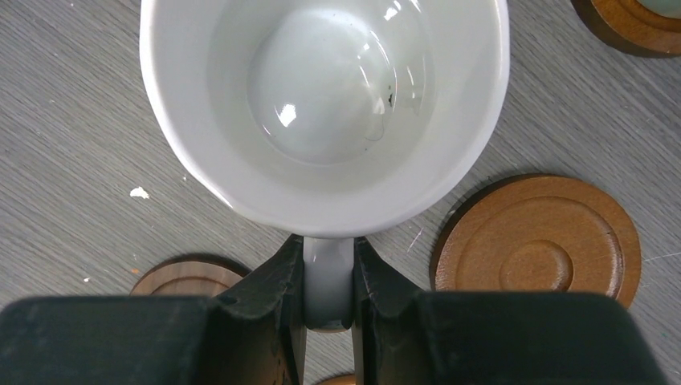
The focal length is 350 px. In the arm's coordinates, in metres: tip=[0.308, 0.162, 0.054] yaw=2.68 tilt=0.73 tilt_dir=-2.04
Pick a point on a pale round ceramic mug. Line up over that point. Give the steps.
Pale round ceramic mug: pixel (327, 99)
Going straight down, the gripper lands at: (329, 238)
Error right in the picture: about -0.001 m
Error up in the picture: about 0.062 m
Picture right, in the arm's axes = (cos(yaw), sin(yaw)) = (cos(2.68), sin(2.68)) = (-0.895, 0.445)
Picture up, in the arm's axes = (-sin(yaw), cos(yaw)) = (-0.445, -0.895)
Move = error right * picture right + error up * picture up = -0.001 * (-0.895, 0.445) + 0.062 * (-0.445, -0.895) = (-0.027, -0.056) m
New position = tip + move = (0.308, 0.162) + (-0.027, -0.056) = (0.281, 0.106) m
Distance to move = sqrt((-0.027)^2 + (-0.056)^2) = 0.062 m
Lined up to begin with (within 0.02 m)? 0.062 >= 0.02, so no
